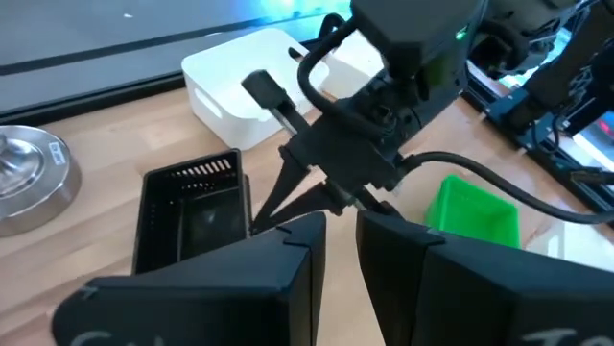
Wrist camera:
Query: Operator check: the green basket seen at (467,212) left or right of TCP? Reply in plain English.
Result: Hmm, right.
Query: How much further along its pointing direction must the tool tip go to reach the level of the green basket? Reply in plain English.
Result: The green basket is 33.7 cm ahead.
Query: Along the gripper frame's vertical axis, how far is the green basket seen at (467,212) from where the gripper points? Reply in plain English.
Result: It's 16.3 cm down in the gripper's frame.
